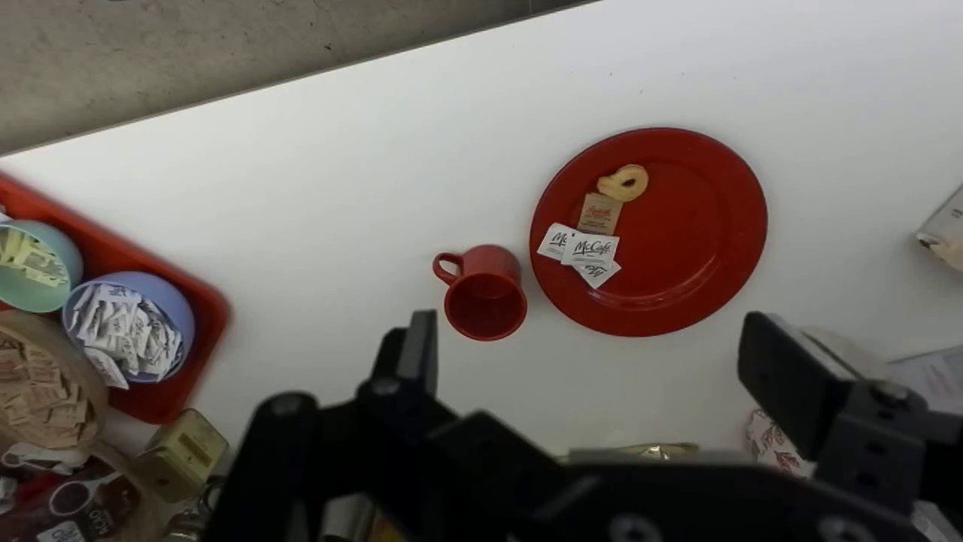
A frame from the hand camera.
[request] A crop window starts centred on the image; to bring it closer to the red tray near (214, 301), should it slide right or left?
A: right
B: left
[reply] B
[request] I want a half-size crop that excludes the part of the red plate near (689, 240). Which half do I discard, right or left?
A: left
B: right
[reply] B
